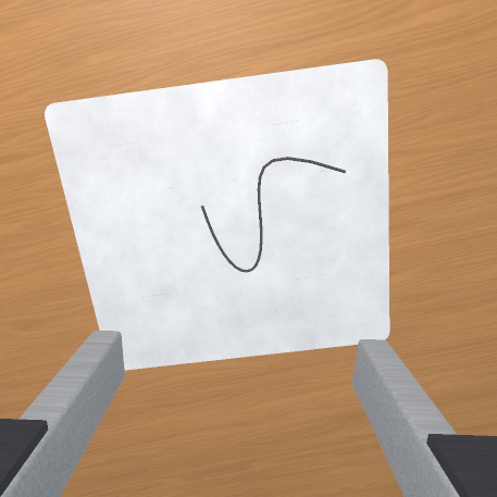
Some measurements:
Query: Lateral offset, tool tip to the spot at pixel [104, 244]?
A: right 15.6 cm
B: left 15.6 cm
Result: B
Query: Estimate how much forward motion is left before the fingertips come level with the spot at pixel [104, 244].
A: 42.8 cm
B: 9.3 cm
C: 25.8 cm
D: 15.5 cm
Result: C
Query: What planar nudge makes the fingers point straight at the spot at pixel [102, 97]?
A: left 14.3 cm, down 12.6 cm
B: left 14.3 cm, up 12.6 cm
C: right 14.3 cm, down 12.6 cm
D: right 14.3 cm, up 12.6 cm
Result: B
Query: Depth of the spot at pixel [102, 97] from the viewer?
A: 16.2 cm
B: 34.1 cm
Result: B
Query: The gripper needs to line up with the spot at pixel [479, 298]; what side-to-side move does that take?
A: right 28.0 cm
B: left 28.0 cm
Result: A
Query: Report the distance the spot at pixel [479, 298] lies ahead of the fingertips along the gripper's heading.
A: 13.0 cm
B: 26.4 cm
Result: B
